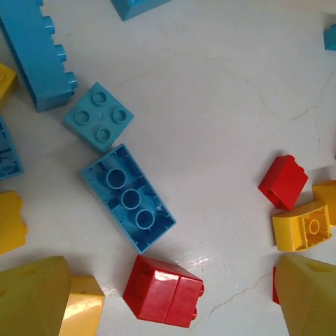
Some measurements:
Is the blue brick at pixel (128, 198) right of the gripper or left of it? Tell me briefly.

Easy: left.

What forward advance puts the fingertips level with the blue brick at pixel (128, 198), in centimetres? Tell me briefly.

About 8.3cm.

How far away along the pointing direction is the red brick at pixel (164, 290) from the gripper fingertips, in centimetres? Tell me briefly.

5.1cm from the fingertips.

